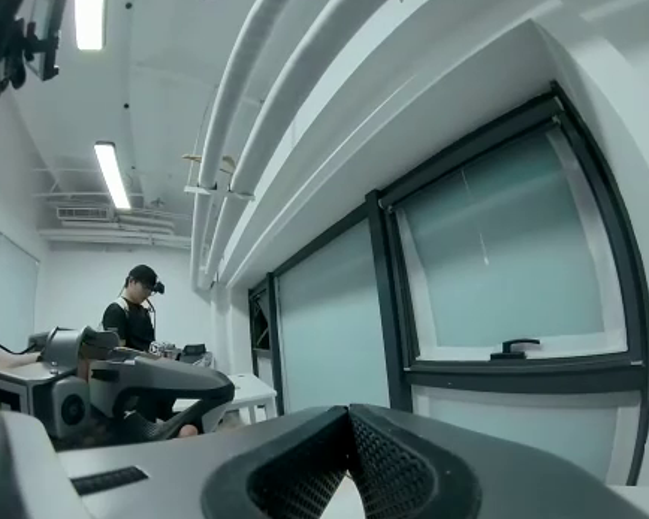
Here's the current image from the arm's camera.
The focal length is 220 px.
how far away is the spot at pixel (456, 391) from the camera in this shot ~70.1 centimeters
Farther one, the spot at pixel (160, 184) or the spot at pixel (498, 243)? the spot at pixel (160, 184)
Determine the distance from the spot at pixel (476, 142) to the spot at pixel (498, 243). ~37.1 centimeters
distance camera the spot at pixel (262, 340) ~286.2 centimeters
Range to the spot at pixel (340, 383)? ~135.0 centimeters
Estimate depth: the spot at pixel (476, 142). ~68.6 centimeters
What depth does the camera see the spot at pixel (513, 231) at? ~61.6 centimeters
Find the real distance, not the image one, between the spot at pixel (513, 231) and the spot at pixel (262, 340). ~293.3 centimeters
